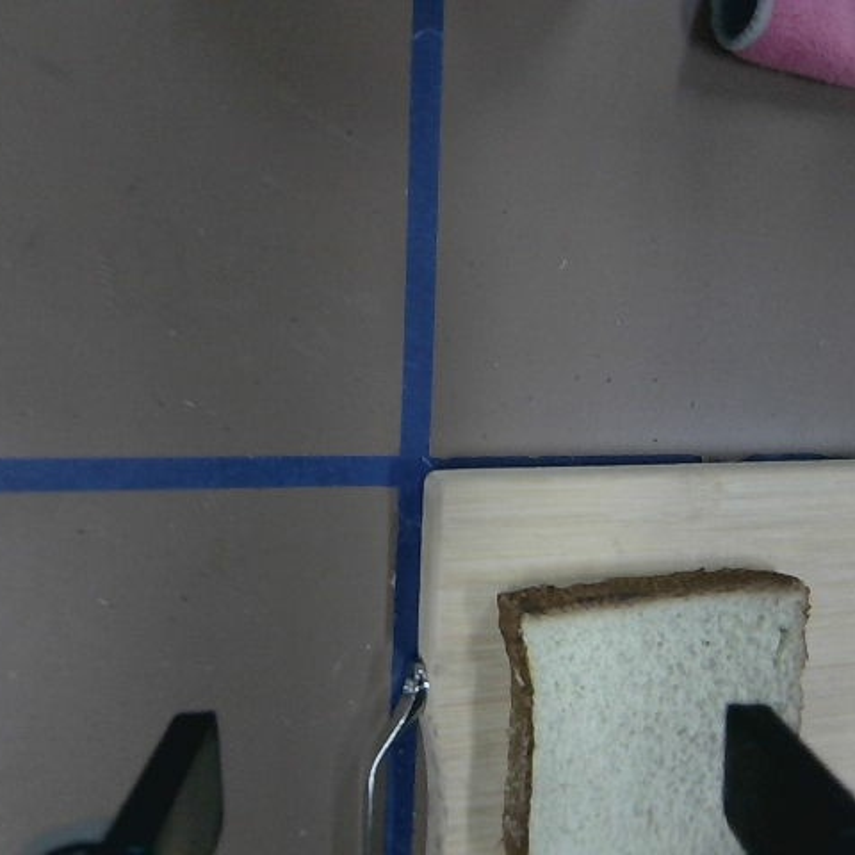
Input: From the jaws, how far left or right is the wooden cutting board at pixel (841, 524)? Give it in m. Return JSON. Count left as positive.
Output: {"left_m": -0.141}
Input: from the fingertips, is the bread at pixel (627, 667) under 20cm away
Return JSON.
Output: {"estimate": true}
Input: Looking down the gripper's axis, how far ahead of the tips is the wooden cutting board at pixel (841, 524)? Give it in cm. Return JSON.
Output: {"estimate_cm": 13.2}
